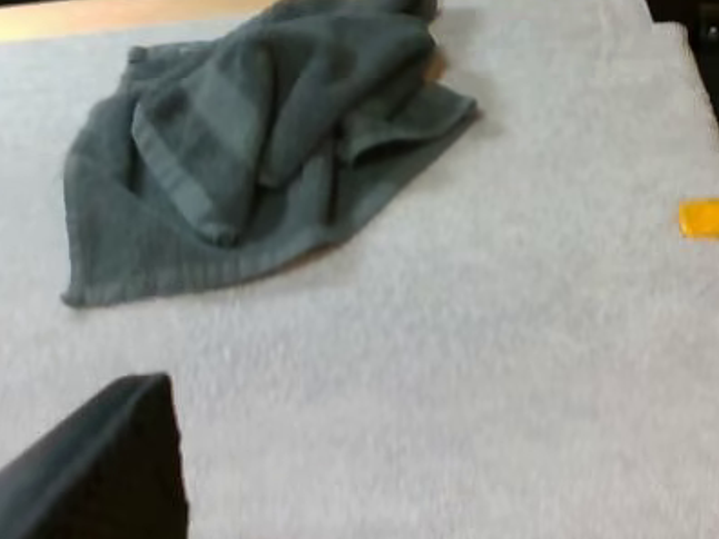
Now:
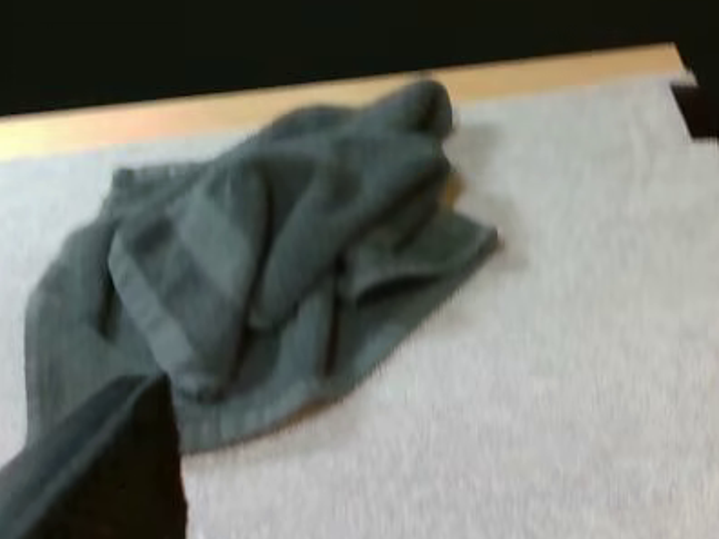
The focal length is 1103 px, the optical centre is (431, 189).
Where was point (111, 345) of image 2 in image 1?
[140, 201]
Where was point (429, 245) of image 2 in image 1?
[417, 114]
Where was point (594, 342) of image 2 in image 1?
[560, 195]
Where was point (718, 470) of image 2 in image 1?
[659, 296]
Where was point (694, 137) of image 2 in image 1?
[655, 19]
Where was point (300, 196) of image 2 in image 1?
[302, 71]
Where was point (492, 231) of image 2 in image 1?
[473, 102]
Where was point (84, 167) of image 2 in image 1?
[101, 47]
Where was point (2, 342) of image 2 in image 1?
[40, 199]
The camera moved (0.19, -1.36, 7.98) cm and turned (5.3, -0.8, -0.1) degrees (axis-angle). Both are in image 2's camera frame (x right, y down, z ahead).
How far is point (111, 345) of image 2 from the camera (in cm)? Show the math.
In image 1: (140, 201)
Lens distortion: small
Corrected for the turn = (140, 201) rotated by (-5.3, 0.8, 0.1) degrees = (155, 303)
Disparity in x = 155 - 111 = 44 px
Pixels from centre = 155 - 431 = -276 px
Depth = (focal length × move right - pixels from centre × move ahead) / disparity = (1103 × 0.19 - (-276) × 7.98) / 44 = (209.57 - (-2202.48)) / 44 = 2412.05 / 44 = 54.8 cm
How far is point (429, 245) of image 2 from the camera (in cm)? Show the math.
In image 1: (417, 114)
Lens distortion: small
Corrected for the turn = (417, 114) rotated by (-5.3, 0.8, 0.1) degrees = (432, 216)
Disparity in y = 216 - 245 = -29 px
Pixels from centre = 216 - 189 = 27 px
Depth = (focal length × move down - pixels from centre × move ahead) / disparity = (1103 × (-1.36) - 27 × 7.98) / (-29) = (-1500.08 - 215.46) / (-29) = -1715.54 / (-29) = 59.2 cm
